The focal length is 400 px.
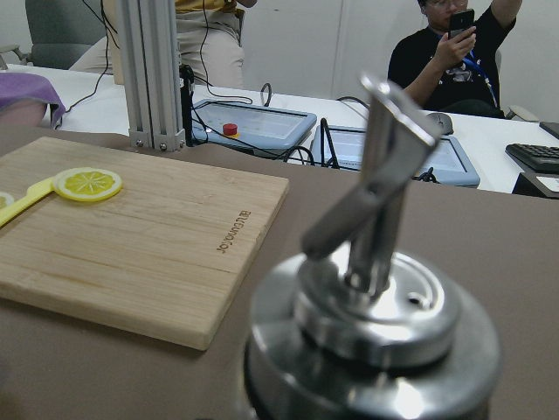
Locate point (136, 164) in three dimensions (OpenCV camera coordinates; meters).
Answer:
(-0.165, -0.051, 0.465)

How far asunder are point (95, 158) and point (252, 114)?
1.645 ft

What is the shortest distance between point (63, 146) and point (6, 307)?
0.852ft

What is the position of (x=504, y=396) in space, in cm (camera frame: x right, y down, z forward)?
(14.1, 11.8, 25.3)

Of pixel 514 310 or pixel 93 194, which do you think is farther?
pixel 93 194

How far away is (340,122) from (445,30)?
3.008ft

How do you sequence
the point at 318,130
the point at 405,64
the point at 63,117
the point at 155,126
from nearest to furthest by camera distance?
the point at 155,126 < the point at 318,130 < the point at 63,117 < the point at 405,64

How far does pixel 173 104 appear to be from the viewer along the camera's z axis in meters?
0.502

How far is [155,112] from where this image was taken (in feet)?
1.655

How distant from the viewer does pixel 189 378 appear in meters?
0.250

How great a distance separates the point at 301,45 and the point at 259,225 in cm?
208.9

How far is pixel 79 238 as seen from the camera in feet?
1.112

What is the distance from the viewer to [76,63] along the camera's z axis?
1414 mm

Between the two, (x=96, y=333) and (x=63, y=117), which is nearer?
(x=96, y=333)

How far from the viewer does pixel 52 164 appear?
1.483 ft

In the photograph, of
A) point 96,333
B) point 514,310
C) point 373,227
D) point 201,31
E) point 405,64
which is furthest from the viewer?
point 405,64

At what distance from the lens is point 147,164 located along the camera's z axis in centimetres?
46.6

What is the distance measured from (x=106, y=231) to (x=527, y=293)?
1.186 feet

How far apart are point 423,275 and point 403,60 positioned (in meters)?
1.621

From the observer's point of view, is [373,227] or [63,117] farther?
[63,117]

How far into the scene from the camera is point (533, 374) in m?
0.268

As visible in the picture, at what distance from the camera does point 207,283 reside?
301mm

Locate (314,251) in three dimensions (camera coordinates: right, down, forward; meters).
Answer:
(0.014, 0.018, 0.170)
